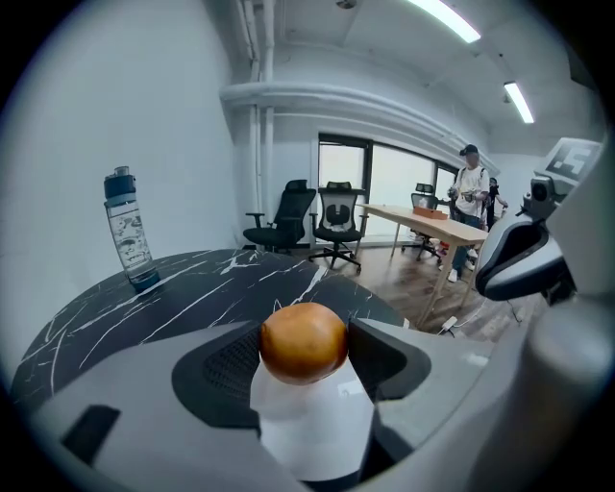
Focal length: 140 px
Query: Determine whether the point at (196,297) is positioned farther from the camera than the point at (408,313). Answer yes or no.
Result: No.
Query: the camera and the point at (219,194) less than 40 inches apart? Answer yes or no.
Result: No.
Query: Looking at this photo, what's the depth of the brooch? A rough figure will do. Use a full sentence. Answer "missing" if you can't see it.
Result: missing
